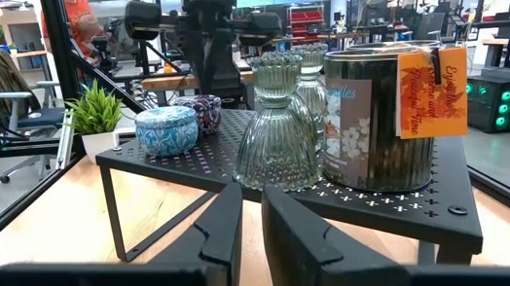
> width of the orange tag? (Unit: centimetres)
3.7 cm
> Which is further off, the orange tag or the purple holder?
The purple holder
